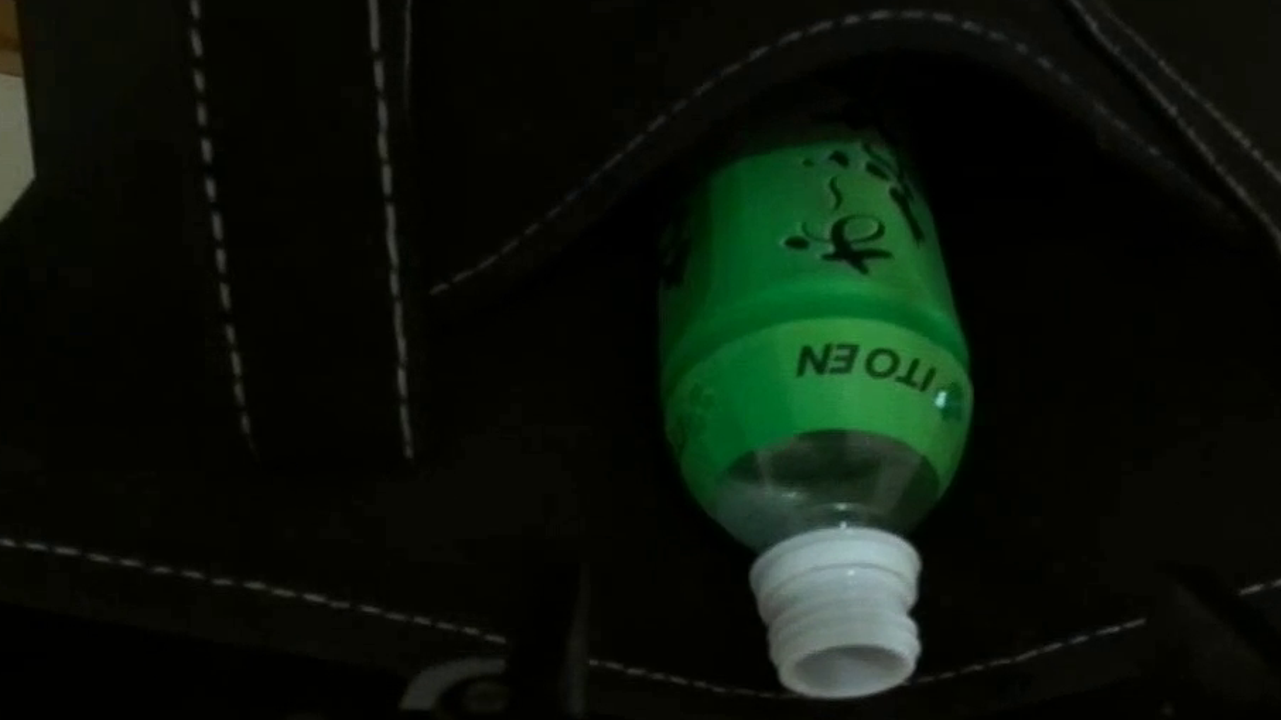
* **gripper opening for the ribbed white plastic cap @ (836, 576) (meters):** 0.03
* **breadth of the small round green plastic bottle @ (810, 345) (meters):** 0.06
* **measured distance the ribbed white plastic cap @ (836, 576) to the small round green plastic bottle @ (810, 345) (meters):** 0.04
